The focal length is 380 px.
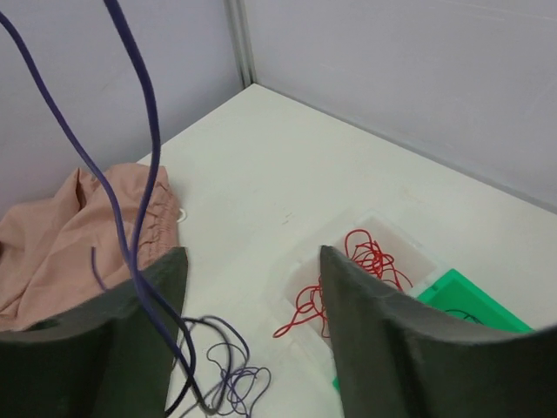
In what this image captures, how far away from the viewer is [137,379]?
8.5cm

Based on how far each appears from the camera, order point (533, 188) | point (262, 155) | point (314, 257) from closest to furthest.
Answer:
point (314, 257), point (533, 188), point (262, 155)

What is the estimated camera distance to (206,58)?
792 mm

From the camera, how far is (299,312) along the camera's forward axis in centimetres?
45.3

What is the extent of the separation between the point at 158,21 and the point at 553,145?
661 mm

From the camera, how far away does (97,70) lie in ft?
2.074

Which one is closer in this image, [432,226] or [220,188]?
[432,226]

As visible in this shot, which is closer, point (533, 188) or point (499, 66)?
point (499, 66)

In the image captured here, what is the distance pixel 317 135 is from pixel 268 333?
0.398 meters

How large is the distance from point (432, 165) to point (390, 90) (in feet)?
0.483

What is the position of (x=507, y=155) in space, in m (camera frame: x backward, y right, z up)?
(-0.583, 0.344, 0.080)

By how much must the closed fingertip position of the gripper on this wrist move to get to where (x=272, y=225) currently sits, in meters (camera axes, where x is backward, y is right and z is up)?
(-0.447, 0.001, -0.010)

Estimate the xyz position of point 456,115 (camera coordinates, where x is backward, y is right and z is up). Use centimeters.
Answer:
(-60.0, 27.6, 14.5)

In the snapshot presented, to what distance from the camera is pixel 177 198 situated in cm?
65.7

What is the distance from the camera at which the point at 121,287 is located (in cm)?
9.7

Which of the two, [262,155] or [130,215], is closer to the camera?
[130,215]

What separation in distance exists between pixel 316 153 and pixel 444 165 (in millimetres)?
218

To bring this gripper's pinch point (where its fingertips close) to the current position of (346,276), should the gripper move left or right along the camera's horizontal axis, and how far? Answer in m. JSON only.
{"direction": "right", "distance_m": 0.030}

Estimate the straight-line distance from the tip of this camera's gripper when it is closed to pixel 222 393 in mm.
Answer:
359

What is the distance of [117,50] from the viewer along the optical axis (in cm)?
64.2

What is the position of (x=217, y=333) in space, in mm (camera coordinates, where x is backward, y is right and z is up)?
(-490, -81, -163)

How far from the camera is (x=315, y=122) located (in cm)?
75.3

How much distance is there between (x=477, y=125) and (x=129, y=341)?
0.627 m

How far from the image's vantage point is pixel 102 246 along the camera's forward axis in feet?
1.760

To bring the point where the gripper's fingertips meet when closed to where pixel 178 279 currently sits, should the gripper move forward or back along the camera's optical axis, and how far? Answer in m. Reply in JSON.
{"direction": "back", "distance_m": 0.021}

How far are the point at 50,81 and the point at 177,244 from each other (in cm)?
33.5

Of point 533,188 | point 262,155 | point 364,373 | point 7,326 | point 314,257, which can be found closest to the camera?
point 364,373
